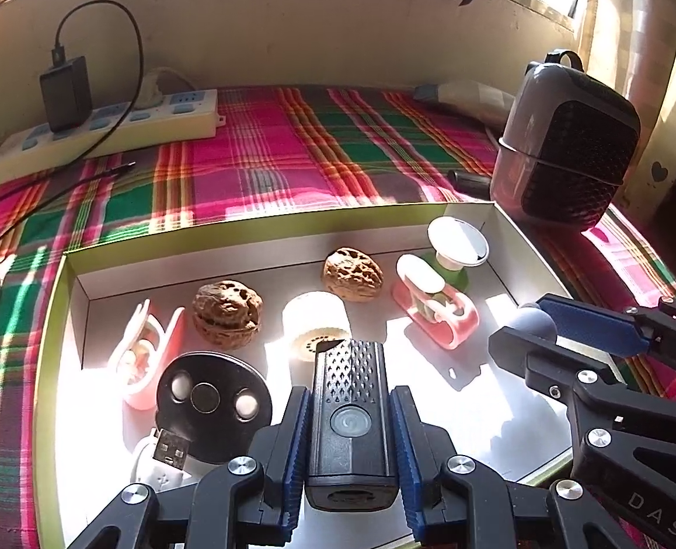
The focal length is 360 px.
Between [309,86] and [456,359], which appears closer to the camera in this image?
[456,359]

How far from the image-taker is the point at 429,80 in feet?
1.511

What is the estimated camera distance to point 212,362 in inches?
4.81

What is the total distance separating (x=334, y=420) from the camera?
10.2 cm

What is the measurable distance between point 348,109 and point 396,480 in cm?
38.2

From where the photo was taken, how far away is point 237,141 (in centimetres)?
29.5

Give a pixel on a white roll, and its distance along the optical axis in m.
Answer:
(316,323), 0.140 m

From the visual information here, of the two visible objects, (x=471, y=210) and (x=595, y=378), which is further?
(x=471, y=210)

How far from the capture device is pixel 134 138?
0.882 ft

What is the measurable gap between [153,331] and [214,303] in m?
0.032

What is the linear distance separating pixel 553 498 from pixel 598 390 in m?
0.047

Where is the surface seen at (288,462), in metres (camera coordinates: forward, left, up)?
(0.079, 0.013, -0.046)

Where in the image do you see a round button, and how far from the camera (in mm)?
(349, 421), 102 mm

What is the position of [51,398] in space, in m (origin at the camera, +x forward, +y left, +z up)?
(0.098, 0.109, -0.043)

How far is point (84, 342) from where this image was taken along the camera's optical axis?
14.3 cm

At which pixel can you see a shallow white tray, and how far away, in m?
(76, 281), 0.144 m

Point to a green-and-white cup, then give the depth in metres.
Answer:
(455, 252), 0.173 metres

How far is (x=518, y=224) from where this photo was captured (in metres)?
0.264

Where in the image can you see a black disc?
(212, 404)

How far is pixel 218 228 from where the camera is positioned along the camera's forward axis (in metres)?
0.159

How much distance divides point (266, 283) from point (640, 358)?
0.846ft

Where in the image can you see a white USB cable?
(163, 456)

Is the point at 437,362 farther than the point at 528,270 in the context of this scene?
No
